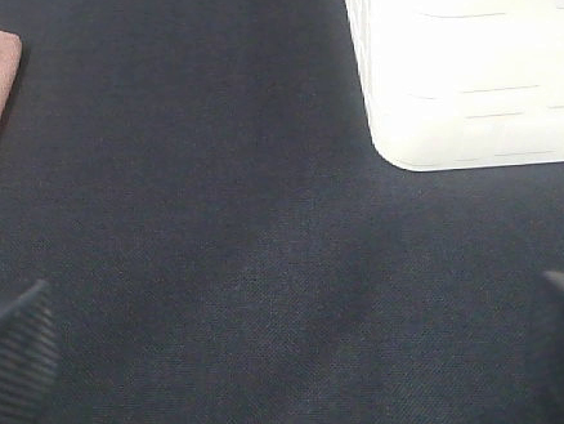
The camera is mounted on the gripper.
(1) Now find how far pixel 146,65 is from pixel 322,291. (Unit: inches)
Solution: 9.1
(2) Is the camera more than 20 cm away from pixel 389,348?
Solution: yep
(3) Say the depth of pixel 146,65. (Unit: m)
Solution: 0.489
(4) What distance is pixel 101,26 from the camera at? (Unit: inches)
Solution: 20.2
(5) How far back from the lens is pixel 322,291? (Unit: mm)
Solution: 382
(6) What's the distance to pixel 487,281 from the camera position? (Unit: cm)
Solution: 38.4
